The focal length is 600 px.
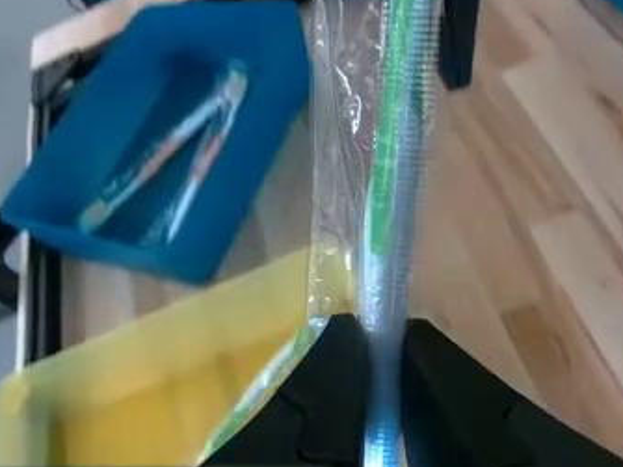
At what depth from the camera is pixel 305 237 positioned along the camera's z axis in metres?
0.46

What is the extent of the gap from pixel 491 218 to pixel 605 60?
0.16 metres

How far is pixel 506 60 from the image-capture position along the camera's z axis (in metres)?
0.49

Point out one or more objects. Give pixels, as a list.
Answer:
- clear-wrapped green toothbrush (395, 118)

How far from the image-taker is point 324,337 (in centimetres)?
9.8

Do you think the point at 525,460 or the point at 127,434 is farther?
the point at 127,434

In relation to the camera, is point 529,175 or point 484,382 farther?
point 529,175

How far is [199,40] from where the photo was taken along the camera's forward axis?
590 millimetres

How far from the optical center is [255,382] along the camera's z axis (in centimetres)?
40.0

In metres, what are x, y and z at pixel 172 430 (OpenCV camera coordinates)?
(-0.095, 0.135, 0.409)

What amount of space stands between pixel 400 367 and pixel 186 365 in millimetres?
365

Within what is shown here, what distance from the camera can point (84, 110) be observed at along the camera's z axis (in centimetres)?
55.2

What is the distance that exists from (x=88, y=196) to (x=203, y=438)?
0.27 metres

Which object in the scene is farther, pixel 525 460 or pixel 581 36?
pixel 581 36

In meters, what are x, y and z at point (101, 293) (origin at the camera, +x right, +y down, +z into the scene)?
(-0.173, 0.049, 0.501)

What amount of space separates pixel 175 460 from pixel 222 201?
0.19m

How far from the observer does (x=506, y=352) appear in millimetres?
362

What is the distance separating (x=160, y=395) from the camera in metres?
0.43
